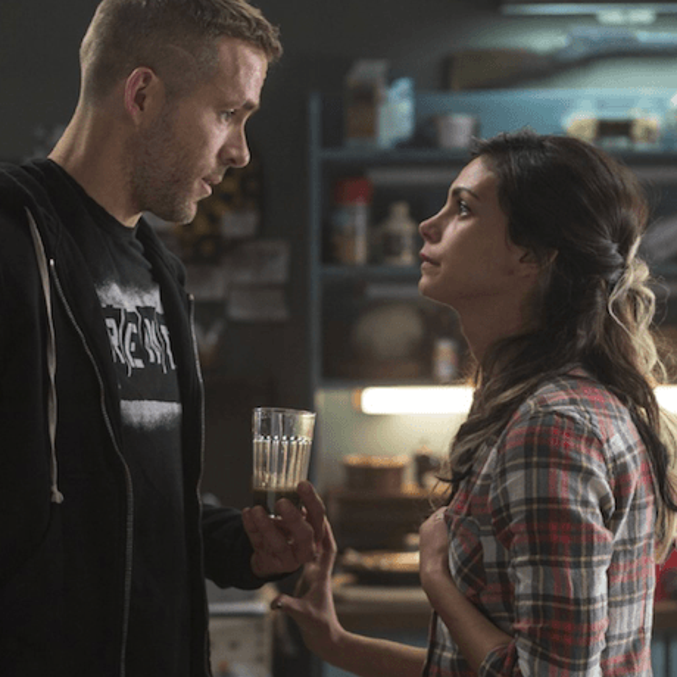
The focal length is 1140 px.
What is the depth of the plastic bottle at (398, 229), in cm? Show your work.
Edge pixels: (398, 201), (398, 266)
Actual span ≈ 21.0 cm
Apparent span = 266 − 201 = 65 px
Depth = focal length × actual span ÷ apparent span = 1140 × 21.0 ÷ 65 = 368.3 cm
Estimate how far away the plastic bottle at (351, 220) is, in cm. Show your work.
Edge pixels: (352, 177), (348, 265)
Actual span ≈ 28.6 cm
Apparent span = √((352 − 348)² + (265 − 177)²) = 88 px
Depth = focal length × actual span ÷ apparent span = 1140 × 28.6 ÷ 88 = 370.5 cm
